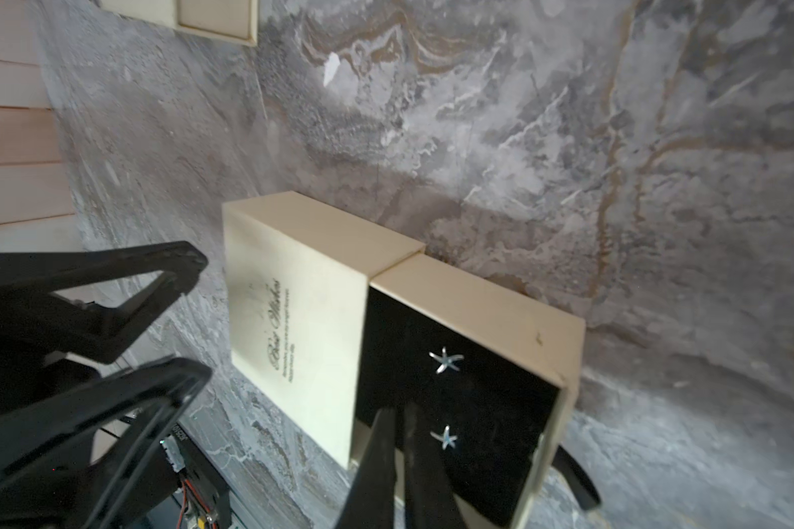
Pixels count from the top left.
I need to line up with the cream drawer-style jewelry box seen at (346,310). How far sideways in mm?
Left: 19 millimeters
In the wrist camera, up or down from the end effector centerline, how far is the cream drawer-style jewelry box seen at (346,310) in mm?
Up: 20 millimeters
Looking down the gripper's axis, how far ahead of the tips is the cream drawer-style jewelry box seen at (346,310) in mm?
24 millimeters
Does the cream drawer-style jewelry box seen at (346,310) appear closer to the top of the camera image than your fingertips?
Yes
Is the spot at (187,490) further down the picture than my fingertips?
Yes
